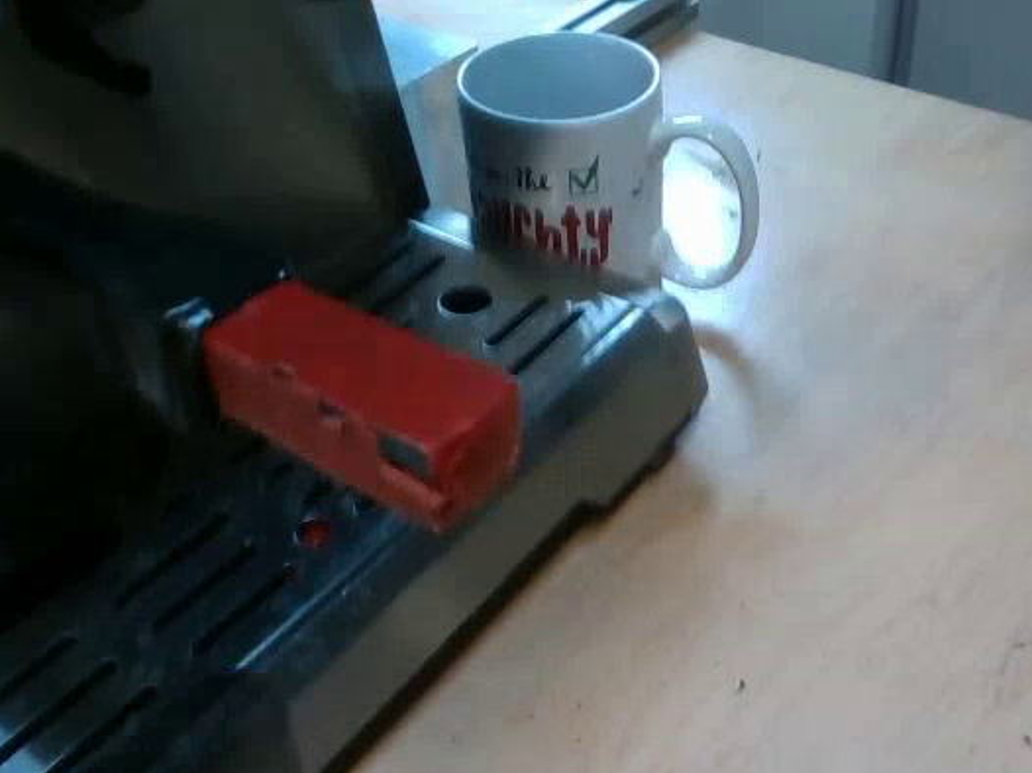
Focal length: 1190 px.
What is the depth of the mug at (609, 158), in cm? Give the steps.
Physical span ≈ 11.3 cm
Endpoints: (465, 154), (753, 163)
Apparent span = √((753 - 465)² + (163 - 154)²) = 288 px
Distance from the camera = focal length × physical span / apparent span = 1190 × 11.3 / 288 = 46.7 cm
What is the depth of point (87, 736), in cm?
29.4
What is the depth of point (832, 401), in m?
0.469
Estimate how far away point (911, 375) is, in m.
0.481
